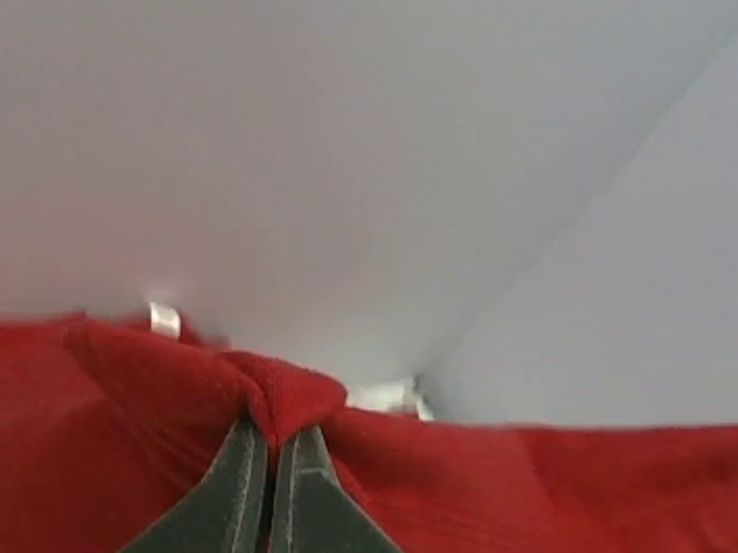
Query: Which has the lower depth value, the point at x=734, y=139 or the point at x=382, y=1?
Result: The point at x=382, y=1
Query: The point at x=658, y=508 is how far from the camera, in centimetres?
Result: 37.3 cm
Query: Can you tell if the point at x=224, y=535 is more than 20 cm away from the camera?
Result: No
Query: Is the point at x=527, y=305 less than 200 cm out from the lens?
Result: Yes
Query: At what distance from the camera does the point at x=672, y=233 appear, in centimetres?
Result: 84.0 cm
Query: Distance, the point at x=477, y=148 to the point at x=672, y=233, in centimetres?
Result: 26.3 cm
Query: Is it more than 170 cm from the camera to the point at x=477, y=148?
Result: No
